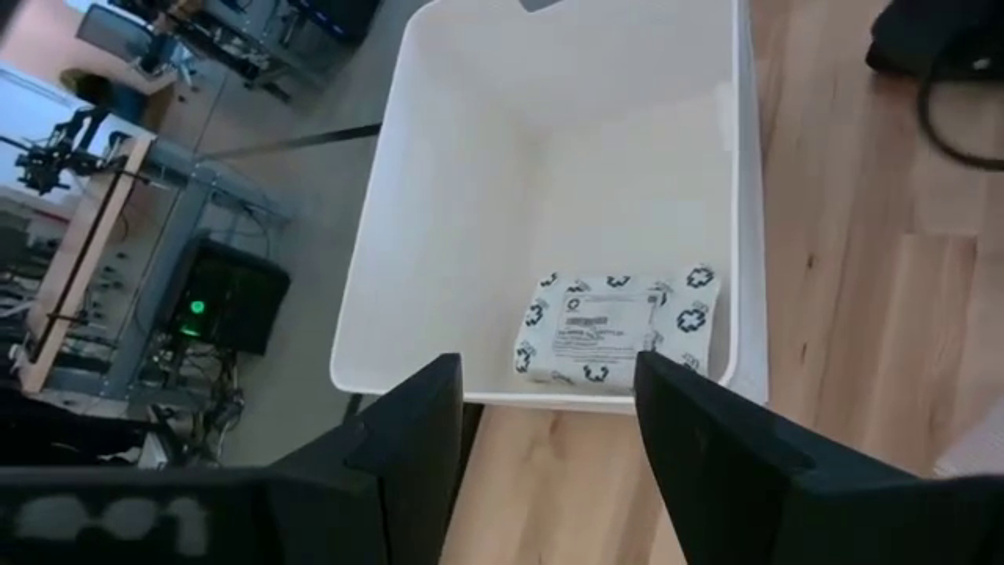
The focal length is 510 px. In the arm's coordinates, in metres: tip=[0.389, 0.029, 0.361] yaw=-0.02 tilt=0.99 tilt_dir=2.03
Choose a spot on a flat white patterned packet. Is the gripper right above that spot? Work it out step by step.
Flat white patterned packet: pixel (612, 324)
Going straight down, the gripper lands at: (808, 502)
Gap right in the picture ≈ -0.111 m
Gap up in the picture ≈ 0.151 m
Picture right, in the arm's axes = (cos(yaw), sin(yaw)) = (cos(-0.02), sin(-0.02)) = (1.000, -0.020)
Picture up, in the arm's axes = (-sin(yaw), cos(yaw)) = (0.020, 1.000)
Move = gap right × picture right + gap up × picture up = -0.111 × (1.000, -0.020) + 0.151 × (0.020, 1.000) = (-0.108, 0.153) m
Goal = tip + move = (0.389, 0.029) + (-0.108, 0.153) = (0.281, 0.182) m
Length of the move = √((-0.108)² + 0.153²) = 0.187 m
Lined up (within 0.02 m)? 0.187 ≥ 0.02, so no
